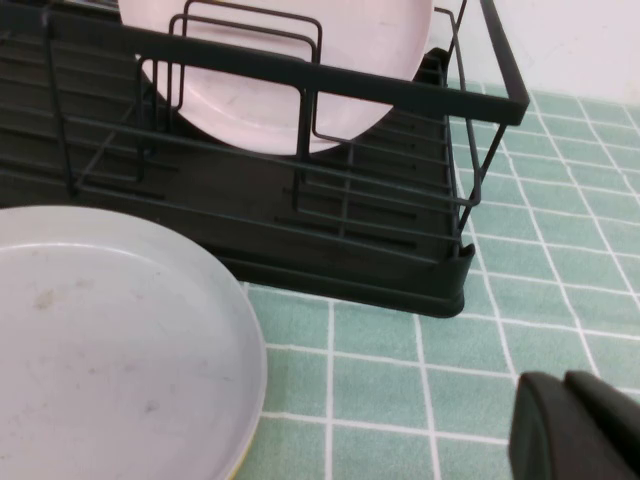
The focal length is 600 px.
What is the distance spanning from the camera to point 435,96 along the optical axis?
0.278 meters

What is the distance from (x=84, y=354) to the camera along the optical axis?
0.306 metres

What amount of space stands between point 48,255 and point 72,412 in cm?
9.5

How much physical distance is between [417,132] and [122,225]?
0.276 m

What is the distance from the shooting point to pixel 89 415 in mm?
284

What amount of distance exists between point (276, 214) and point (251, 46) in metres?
0.114

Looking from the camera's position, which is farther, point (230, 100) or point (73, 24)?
point (230, 100)

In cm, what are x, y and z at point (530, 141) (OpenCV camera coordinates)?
(20.3, -9.8, 56.6)

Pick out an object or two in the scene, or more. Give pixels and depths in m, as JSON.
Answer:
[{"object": "rack", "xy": [350, 230], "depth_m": 0.406}, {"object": "tiled table", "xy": [560, 290], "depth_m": 0.415}]

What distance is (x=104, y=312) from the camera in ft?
1.061

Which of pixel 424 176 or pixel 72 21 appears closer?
pixel 72 21

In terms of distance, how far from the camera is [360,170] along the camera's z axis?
46.2 centimetres

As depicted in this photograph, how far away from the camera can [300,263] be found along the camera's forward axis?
14.69 inches

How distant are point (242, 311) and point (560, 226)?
11.08 inches

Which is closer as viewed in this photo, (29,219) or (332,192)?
(29,219)

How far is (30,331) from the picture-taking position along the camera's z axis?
0.311m

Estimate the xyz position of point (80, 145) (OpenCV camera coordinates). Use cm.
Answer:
(-16.1, -7.1, 42.5)

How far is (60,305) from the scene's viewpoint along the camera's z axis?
0.323 m
